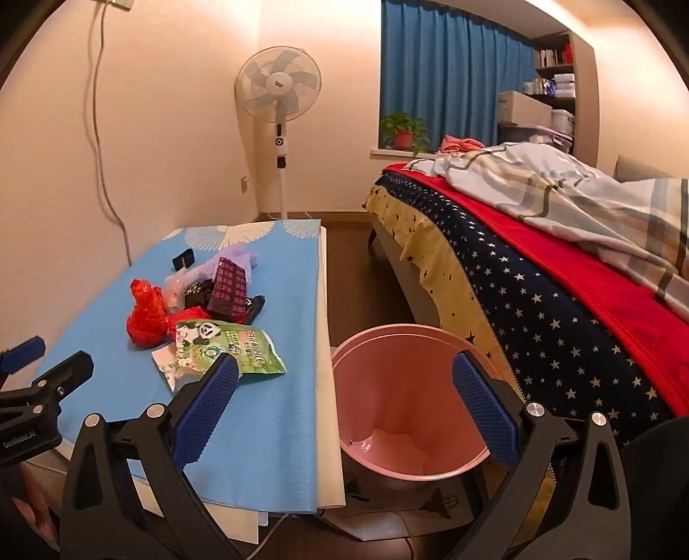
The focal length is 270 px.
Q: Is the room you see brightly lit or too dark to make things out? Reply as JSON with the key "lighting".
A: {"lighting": "brightly lit"}
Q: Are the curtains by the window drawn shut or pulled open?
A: Drawn shut
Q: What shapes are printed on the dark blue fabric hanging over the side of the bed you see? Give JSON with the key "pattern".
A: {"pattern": "stars"}
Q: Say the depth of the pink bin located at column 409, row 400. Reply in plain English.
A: About 45.7 cm from the camera.
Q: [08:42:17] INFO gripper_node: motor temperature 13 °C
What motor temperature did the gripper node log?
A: 13 °C
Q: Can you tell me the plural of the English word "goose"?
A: Geese
